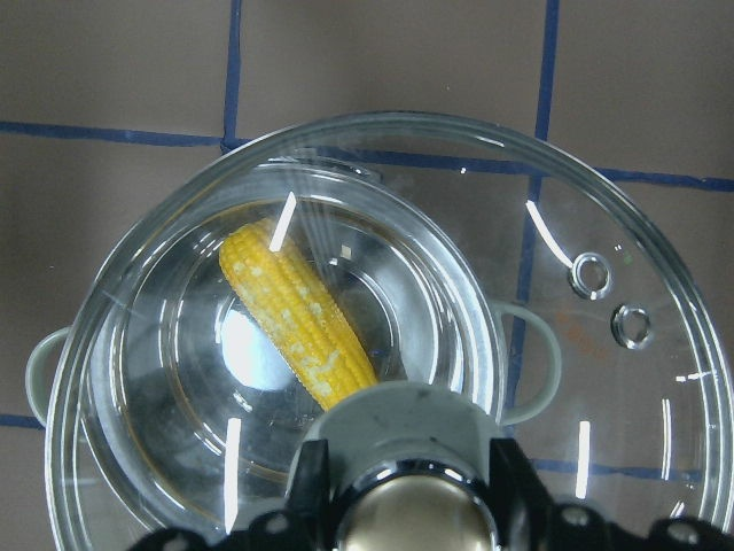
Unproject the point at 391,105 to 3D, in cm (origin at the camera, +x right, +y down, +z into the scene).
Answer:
(1.7, -13.1, 41.0)

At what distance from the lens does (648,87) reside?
0.407 meters

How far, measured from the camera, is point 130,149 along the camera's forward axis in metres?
0.415

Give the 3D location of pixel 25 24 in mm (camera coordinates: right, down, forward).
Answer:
(-265, -193, 407)

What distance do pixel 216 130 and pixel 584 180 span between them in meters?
0.306

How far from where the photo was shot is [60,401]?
0.618 feet

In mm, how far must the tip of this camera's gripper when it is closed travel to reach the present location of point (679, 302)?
115

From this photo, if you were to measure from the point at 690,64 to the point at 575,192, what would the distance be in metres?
0.300

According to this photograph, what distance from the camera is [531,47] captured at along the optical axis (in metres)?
0.405

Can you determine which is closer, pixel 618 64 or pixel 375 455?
pixel 375 455

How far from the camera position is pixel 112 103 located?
1.352 ft

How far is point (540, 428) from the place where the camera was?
438 mm

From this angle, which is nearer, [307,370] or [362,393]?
[362,393]

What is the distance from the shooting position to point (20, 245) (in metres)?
0.423

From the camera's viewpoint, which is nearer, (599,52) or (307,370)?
(307,370)

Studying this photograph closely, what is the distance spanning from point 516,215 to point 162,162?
28.0 centimetres

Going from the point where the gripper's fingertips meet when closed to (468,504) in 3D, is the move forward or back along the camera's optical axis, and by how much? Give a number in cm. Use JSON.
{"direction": "back", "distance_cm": 2.9}

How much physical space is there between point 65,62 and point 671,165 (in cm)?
47.5

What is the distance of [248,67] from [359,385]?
254 mm

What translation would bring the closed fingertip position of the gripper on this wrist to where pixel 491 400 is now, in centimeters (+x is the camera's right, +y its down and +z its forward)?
(5.7, 1.3, 14.1)

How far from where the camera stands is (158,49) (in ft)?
1.339

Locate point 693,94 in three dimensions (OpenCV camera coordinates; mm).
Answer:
(248, -139, 407)

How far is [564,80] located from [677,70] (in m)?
0.086

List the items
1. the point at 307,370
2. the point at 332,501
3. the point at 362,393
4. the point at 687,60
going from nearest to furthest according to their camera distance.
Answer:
the point at 332,501 → the point at 362,393 → the point at 307,370 → the point at 687,60

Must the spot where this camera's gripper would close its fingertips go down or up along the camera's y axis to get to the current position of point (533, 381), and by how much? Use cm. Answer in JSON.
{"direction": "down", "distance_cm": 2.9}

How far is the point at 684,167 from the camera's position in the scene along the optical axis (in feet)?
1.352

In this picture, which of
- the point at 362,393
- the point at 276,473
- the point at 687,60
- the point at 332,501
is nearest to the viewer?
the point at 332,501
